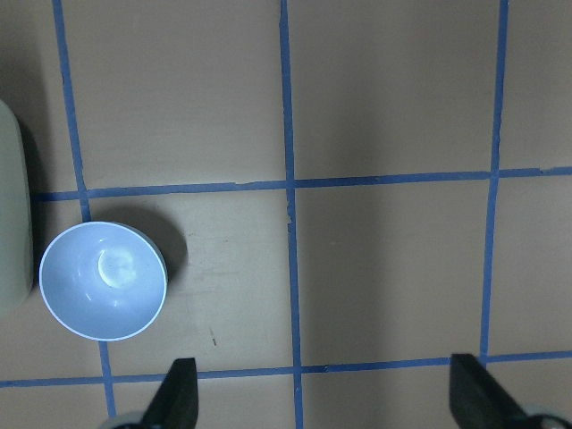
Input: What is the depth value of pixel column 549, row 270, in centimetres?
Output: It's about 53.0 cm away.
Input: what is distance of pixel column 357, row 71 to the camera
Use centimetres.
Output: Estimated at 46.4 cm.
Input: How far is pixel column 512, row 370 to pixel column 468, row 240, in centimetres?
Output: Somewhere around 20.1 cm.
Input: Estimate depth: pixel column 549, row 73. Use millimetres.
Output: About 467 mm.
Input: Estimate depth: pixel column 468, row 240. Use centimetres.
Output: Looks like 51.6 cm.
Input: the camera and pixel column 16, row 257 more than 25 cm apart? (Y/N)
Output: Y
